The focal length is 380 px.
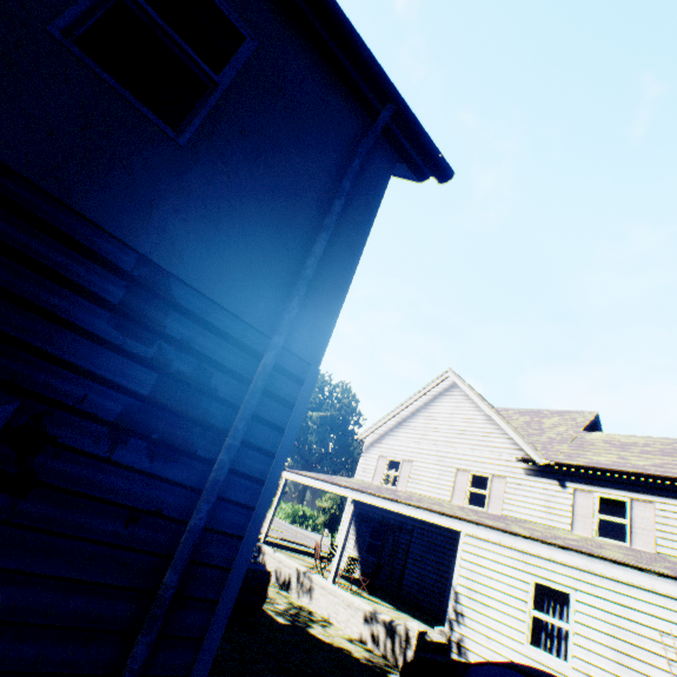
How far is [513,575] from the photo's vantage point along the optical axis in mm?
10214

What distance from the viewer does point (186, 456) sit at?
2.87 metres

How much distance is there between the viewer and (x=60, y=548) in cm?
232

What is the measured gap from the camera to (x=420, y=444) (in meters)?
20.4

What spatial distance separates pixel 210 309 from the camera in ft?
10.2

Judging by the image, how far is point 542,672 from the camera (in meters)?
6.31

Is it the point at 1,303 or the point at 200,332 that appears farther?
the point at 200,332

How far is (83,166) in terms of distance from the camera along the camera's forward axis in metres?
2.60

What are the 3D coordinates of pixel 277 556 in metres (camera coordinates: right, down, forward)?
(-2.34, 8.22, 14.29)

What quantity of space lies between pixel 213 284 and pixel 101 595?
229cm

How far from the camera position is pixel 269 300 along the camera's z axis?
351 cm

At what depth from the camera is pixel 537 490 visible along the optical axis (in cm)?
1543

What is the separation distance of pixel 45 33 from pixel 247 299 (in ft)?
7.37

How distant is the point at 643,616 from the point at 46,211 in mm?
12339

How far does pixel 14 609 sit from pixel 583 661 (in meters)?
11.2

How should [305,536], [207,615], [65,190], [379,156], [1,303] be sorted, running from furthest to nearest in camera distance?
[305,536] > [379,156] > [207,615] > [65,190] > [1,303]

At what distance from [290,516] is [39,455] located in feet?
229

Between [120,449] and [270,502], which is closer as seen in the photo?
[120,449]

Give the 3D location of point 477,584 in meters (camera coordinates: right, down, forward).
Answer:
(3.90, 6.92, 10.69)

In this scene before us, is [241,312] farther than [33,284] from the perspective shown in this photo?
Yes

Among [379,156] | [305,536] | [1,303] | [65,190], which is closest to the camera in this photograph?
[1,303]

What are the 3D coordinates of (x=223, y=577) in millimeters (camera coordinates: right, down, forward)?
(-913, 1879, 2972)

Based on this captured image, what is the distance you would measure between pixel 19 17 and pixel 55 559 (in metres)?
3.48
